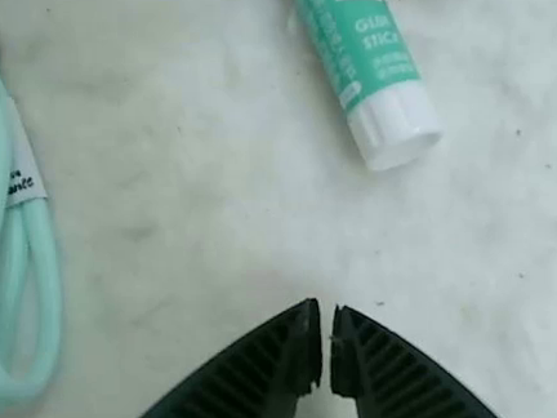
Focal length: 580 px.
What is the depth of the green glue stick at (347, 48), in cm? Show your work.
Real size ~ 2.1 cm
Edges: (321, 60), (396, 26)
Size in pixels = sqrt((396 - 321)**2 + (60 - 26)**2) = 82 px
Depth = focal length * real size / size in pixels = 580 * 2.1 / 82 = 14.9 cm
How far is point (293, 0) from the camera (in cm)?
16.9
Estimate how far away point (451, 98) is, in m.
0.16
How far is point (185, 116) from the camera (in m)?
0.17
